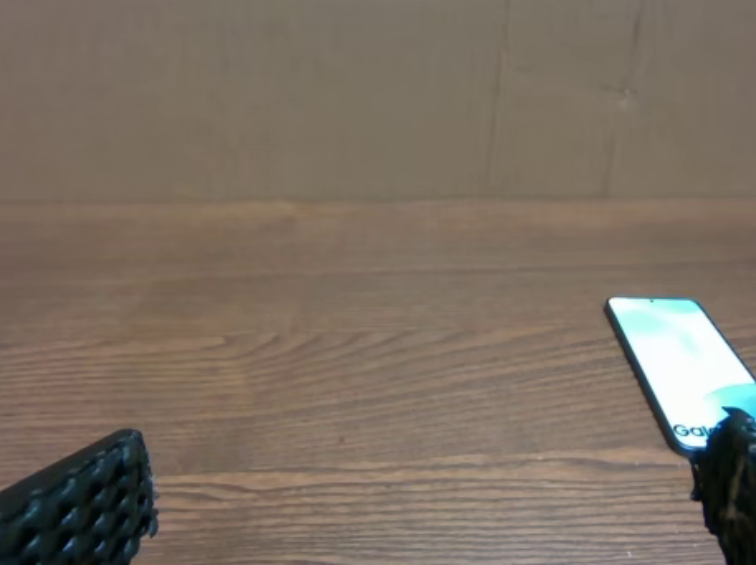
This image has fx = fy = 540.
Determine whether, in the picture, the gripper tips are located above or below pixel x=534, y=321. below
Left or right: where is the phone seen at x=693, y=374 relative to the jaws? right
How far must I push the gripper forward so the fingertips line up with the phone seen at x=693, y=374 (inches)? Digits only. 8.7
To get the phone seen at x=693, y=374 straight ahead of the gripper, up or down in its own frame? down
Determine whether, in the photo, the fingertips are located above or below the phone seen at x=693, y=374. below
